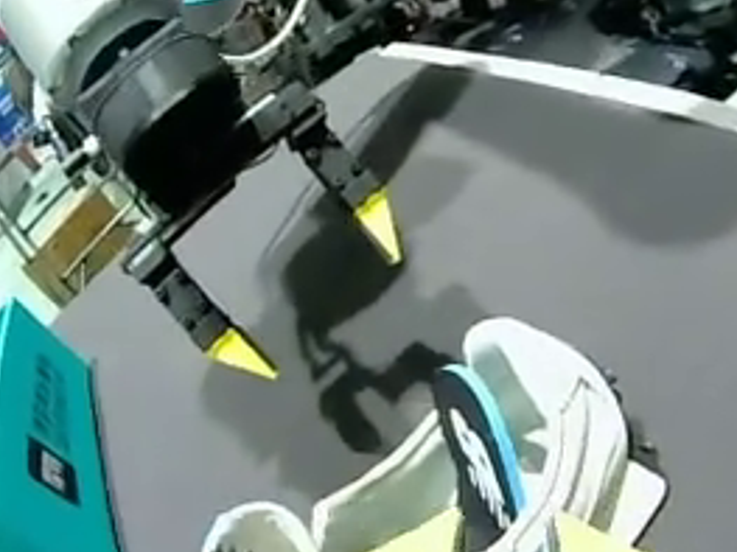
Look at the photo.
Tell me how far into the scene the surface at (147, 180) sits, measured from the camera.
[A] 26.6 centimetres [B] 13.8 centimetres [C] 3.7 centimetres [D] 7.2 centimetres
[A] 26.6 centimetres

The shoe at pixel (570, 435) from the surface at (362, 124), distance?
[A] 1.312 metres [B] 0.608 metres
[B] 0.608 metres

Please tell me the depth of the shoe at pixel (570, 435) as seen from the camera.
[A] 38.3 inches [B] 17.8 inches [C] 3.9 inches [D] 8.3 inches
[D] 8.3 inches

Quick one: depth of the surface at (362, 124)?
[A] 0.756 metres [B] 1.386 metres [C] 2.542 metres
[A] 0.756 metres

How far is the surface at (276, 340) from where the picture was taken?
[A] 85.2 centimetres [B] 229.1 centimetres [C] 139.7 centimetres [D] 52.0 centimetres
[D] 52.0 centimetres

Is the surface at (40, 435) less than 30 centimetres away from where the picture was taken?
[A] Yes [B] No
[B] No

